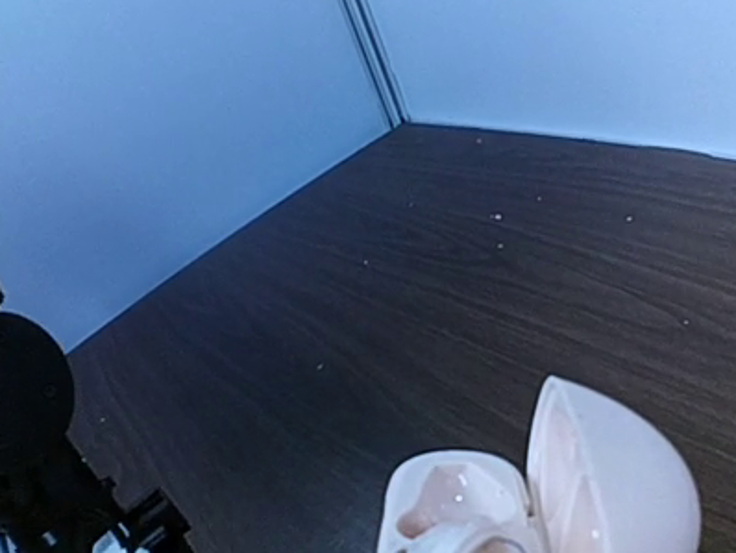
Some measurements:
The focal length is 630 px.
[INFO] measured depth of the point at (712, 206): 501 mm
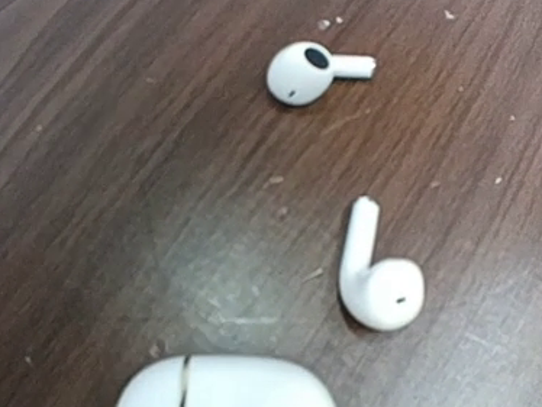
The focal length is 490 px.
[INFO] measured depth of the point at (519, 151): 129 mm
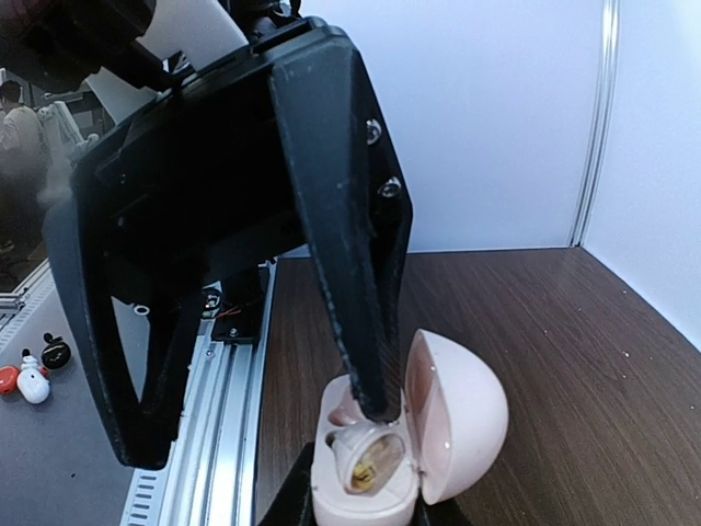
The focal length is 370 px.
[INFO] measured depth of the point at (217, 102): 81 mm
